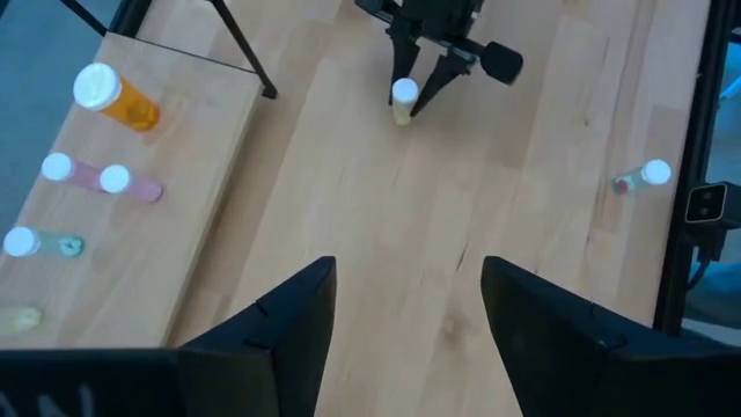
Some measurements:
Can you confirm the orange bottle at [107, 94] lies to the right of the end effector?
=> no
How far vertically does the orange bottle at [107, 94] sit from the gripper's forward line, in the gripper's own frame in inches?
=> 1.6 up
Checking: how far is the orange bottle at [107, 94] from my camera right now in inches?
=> 13.6
